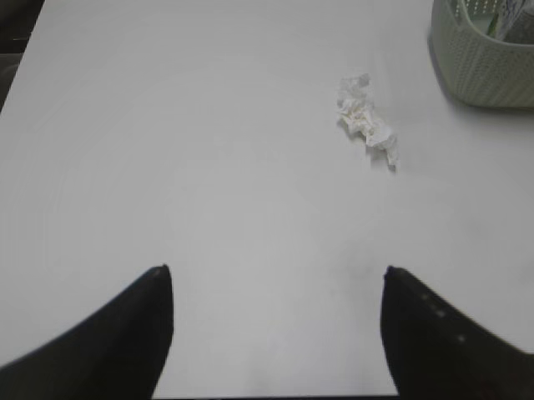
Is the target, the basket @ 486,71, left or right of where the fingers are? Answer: right
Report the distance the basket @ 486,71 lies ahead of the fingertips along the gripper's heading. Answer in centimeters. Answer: 26.7
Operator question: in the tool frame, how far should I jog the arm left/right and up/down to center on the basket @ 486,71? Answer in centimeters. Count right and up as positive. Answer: (18.3, 4.2)
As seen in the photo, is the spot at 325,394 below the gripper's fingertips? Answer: yes
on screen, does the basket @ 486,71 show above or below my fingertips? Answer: above
